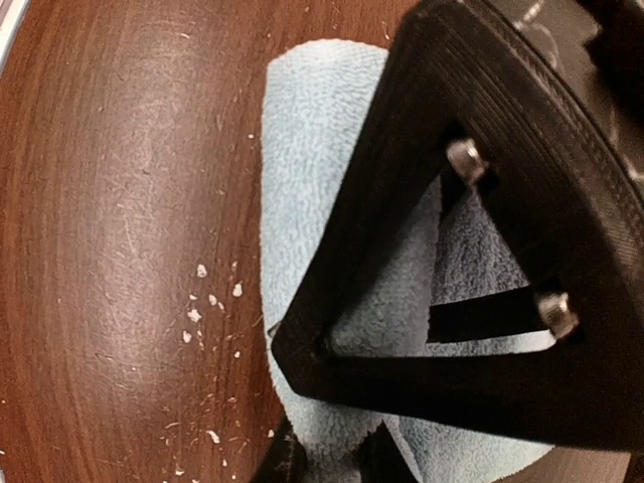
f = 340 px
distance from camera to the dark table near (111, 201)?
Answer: ~9.8 centimetres
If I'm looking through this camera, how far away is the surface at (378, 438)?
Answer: ~7.2 centimetres
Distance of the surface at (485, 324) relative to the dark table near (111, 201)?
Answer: ~12.2 centimetres
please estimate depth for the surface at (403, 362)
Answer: ~5.8 centimetres
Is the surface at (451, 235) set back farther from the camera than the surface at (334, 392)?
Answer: Yes
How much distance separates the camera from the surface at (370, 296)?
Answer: ~7.2 centimetres
